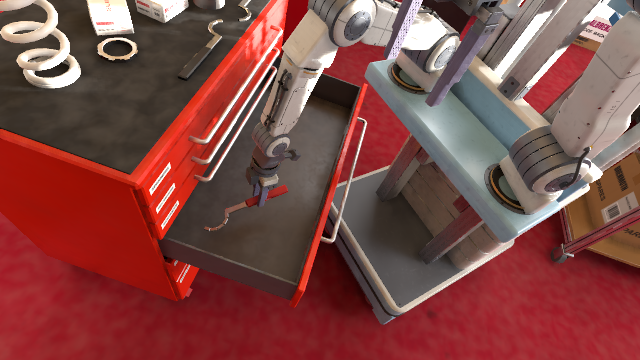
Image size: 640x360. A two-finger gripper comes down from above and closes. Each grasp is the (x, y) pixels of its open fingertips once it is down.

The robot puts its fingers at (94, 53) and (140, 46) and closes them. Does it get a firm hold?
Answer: Yes

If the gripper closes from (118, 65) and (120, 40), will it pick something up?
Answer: Yes

